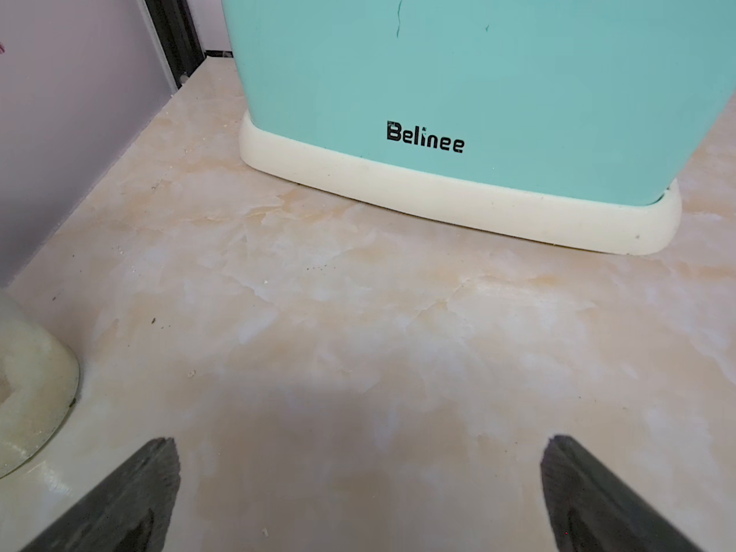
What's the range from the camera to the spot at pixel [717, 246]? Use a full sentence. -> Looking through the camera, the spot at pixel [717, 246] is about 242 millimetres away.
What's the range from the camera to the spot at pixel [290, 134]? Use a full sentence. -> Looking through the camera, the spot at pixel [290, 134] is about 237 millimetres away.
What's the range from the camera to the spot at pixel [391, 177]? Use a full sentence. -> Looking through the camera, the spot at pixel [391, 177] is about 228 millimetres away.
What's the range from the camera to the spot at pixel [180, 110]? Use a full sentence. -> Looking through the camera, the spot at pixel [180, 110] is about 331 millimetres away.
What's the range from the camera to the spot at pixel [354, 160]? Use a full sentence. -> Looking through the camera, the spot at pixel [354, 160] is about 230 millimetres away.
What's the range from the camera to the spot at pixel [497, 94]? Use a full sentence. -> Looking through the camera, the spot at pixel [497, 94] is about 176 millimetres away.
Taking 100 millimetres as the threshold, is the spot at pixel [83, 477] beyond it from the camera? (yes/no) -> yes
what's the real distance the spot at pixel [83, 477] to the spot at pixel [717, 246]
Use a full sentence. -> The straight-line distance between the spot at pixel [83, 477] and the spot at pixel [717, 246] is 352 millimetres.
